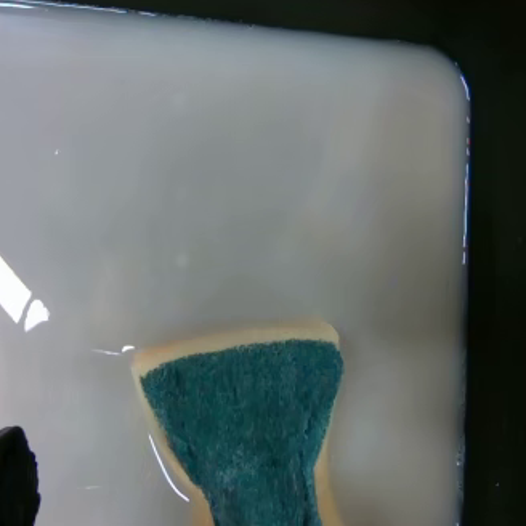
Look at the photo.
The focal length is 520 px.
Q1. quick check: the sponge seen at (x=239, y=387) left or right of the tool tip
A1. left

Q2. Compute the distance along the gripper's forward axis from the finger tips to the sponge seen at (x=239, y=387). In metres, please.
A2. 0.037 metres

